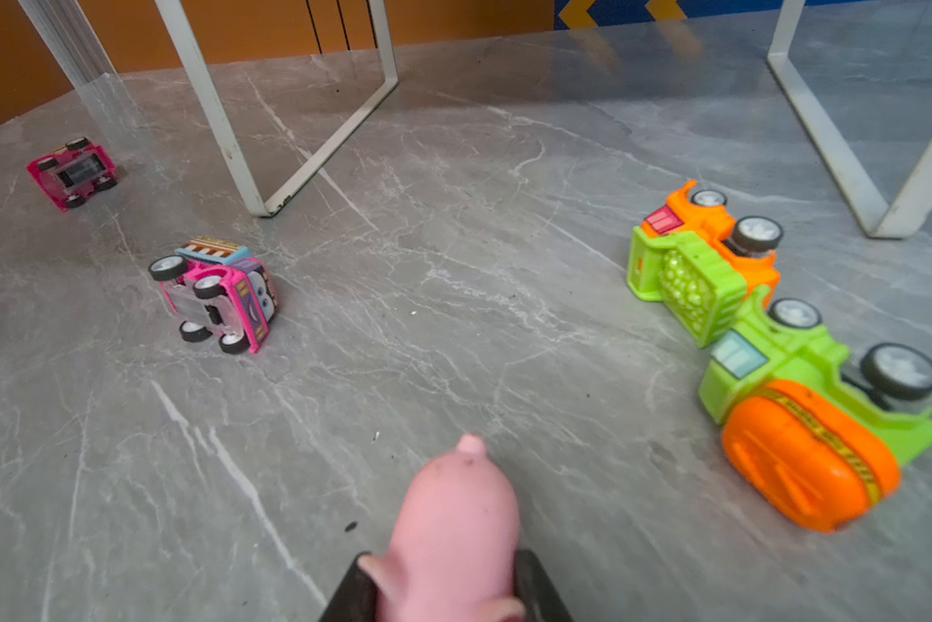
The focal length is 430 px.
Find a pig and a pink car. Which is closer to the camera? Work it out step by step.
Pig: at (449, 618), depth ≈ 7.7 cm
Pink car: at (73, 172), depth ≈ 28.5 cm
Compare the depths: 7.7 < 28.5
Closer: pig
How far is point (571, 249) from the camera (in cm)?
18.7
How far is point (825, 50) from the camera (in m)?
0.295
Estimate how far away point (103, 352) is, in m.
0.182
